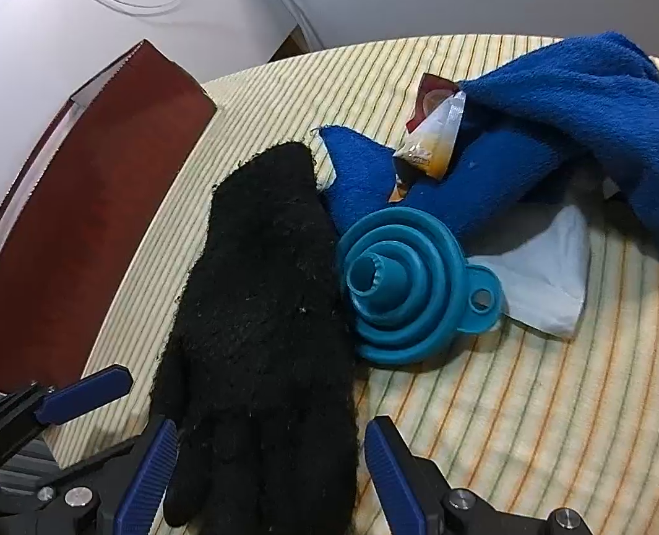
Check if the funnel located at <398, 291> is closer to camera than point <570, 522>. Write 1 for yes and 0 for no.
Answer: 0
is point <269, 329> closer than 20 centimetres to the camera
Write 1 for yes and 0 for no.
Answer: 1
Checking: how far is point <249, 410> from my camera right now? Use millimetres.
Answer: The camera is 140 millimetres from point <249, 410>.
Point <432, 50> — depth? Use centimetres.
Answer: 22.8 centimetres.
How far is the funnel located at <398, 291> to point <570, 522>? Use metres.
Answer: ~0.094 metres
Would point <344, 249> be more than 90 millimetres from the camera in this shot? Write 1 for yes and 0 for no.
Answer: 1
